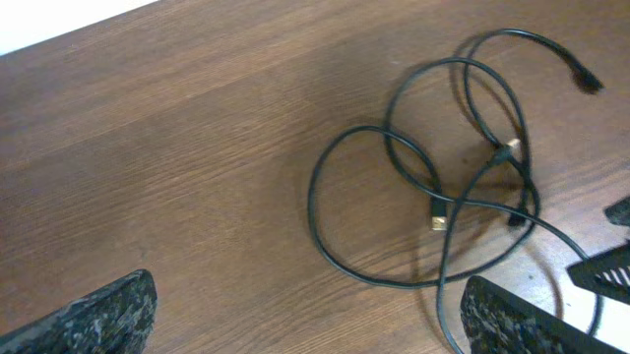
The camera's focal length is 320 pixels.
From the camera's point of view, which is nearer: the point at x=86, y=326 or the point at x=498, y=63?
Answer: the point at x=86, y=326
I'm wondering how far the point at x=376, y=175 is from the point at x=457, y=219.
Answer: approx. 9.3 centimeters
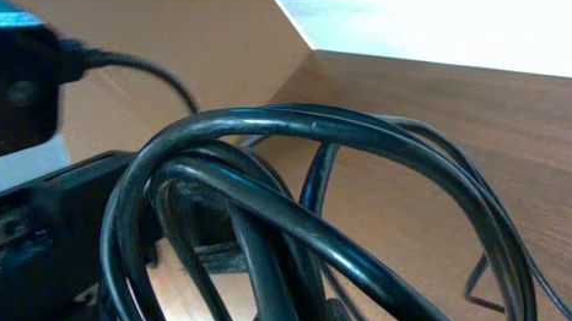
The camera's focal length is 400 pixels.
From the camera's point of view, which is nearer: the point at x=263, y=92 or the point at x=273, y=215?
Answer: the point at x=273, y=215
I'm wondering how far the point at x=262, y=178 is from the point at x=501, y=128.
Answer: approx. 59.0 centimeters
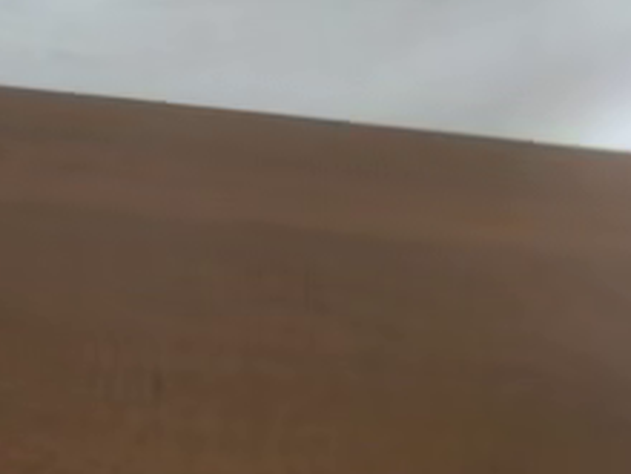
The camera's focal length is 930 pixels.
From the camera's point of view, which is nearer: the point at x=423, y=116 or the point at x=563, y=297?
Answer: the point at x=563, y=297
I'm wondering how far the point at x=296, y=400 is from the point at x=351, y=222.
Answer: approx. 16.0 centimeters
